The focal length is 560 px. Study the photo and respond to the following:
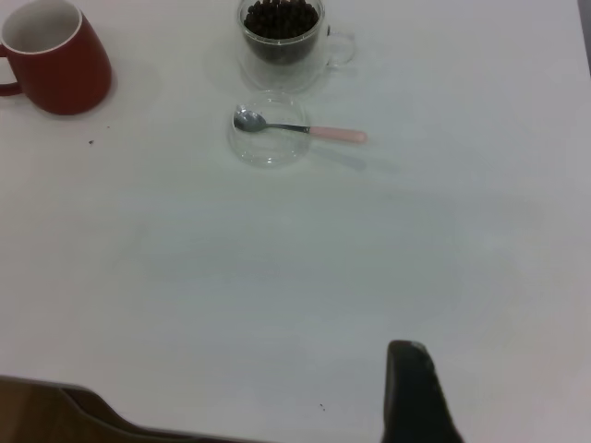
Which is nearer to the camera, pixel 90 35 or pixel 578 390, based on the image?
pixel 578 390

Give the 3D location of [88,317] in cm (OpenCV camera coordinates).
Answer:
(-17.4, 7.8, 48.6)

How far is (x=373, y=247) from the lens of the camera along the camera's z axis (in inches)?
20.08

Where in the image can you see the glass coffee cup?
(280,37)

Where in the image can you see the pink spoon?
(301, 130)

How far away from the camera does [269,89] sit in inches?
23.63

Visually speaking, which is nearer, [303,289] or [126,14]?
[303,289]

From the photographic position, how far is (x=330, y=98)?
593mm

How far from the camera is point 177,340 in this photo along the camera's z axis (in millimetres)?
474

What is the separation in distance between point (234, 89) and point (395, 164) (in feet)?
0.625

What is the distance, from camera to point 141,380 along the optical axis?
1.507 feet

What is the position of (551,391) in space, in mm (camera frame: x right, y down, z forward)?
(206, 131, 448)

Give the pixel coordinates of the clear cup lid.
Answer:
[268,148]

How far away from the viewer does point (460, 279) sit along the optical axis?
49.4 centimetres

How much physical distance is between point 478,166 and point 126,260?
345mm

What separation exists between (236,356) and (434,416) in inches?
15.26

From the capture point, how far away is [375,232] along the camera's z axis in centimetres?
51.8

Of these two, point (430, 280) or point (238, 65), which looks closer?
point (430, 280)

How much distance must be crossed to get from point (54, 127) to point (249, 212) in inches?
8.99

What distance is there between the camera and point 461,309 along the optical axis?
18.93 inches
